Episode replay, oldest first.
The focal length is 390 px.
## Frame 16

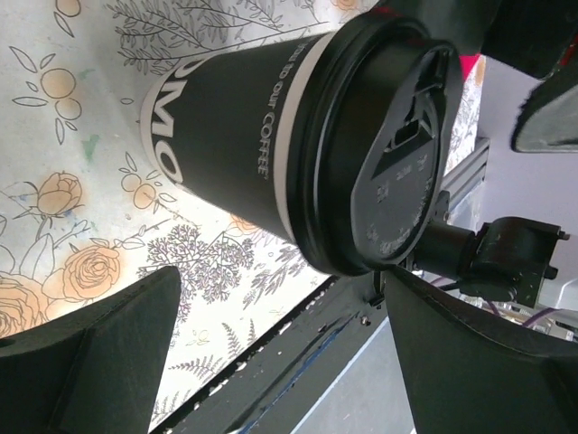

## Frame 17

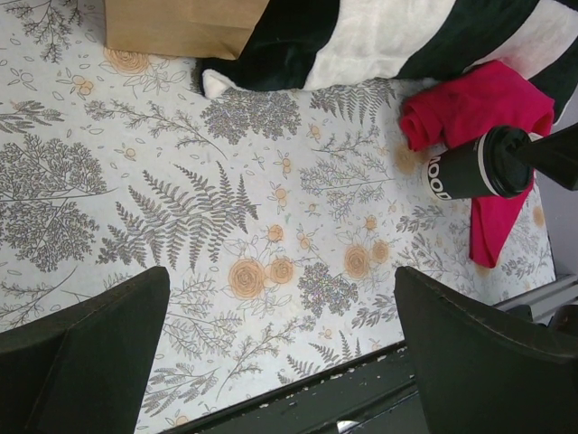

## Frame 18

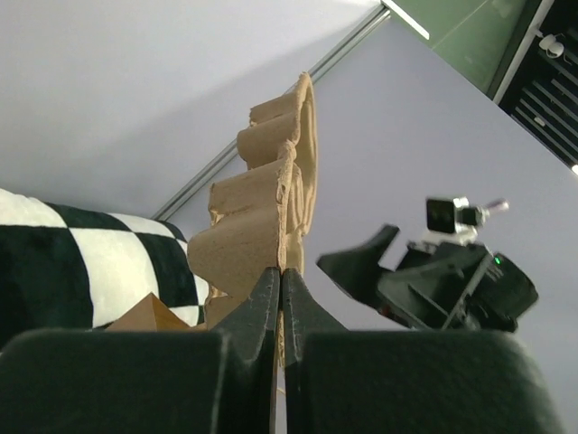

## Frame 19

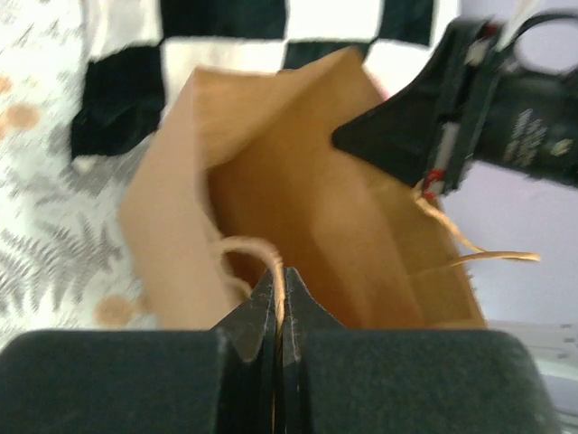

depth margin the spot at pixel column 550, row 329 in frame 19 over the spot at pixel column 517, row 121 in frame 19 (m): 0.23
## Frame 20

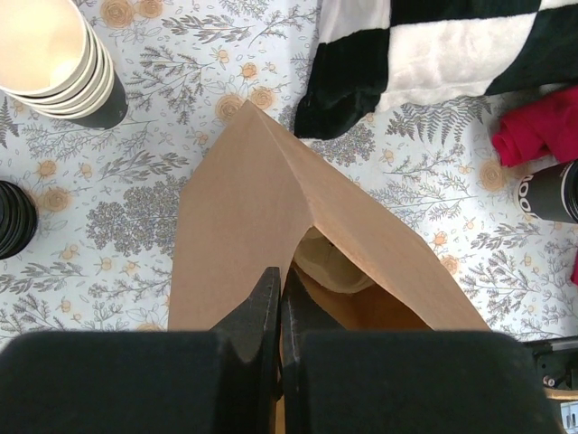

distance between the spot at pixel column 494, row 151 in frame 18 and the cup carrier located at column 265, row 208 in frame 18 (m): 0.86
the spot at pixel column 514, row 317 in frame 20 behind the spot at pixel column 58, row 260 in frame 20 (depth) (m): 0.07
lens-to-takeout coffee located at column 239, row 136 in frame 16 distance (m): 0.13
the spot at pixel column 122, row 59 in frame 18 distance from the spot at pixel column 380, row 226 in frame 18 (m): 0.65
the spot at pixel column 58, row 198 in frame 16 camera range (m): 0.16
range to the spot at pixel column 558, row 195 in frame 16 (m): 0.65
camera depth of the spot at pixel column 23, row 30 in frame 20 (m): 0.30
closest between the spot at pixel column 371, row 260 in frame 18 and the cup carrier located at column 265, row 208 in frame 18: cup carrier located at column 265, row 208 in frame 18
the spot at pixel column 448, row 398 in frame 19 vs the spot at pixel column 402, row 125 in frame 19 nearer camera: spot at pixel column 448, row 398 in frame 19
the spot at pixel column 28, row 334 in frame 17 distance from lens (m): 0.08
